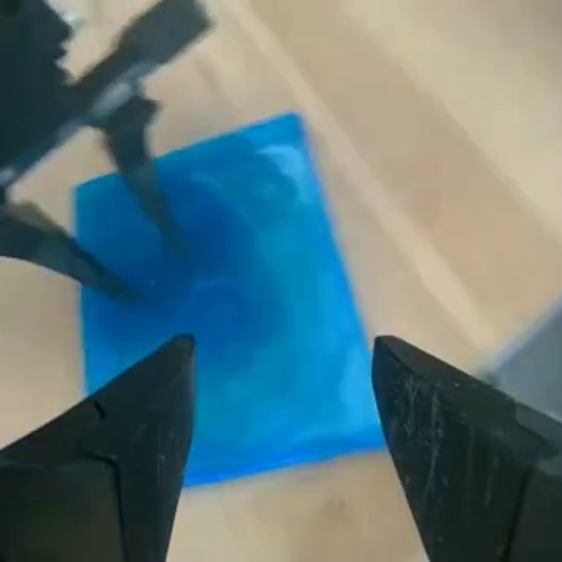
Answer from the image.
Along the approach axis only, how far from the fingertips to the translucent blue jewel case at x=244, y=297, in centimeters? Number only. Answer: 13.8
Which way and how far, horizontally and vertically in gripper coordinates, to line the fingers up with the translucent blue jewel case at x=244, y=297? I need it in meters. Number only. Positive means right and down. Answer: (-0.011, 0.039)
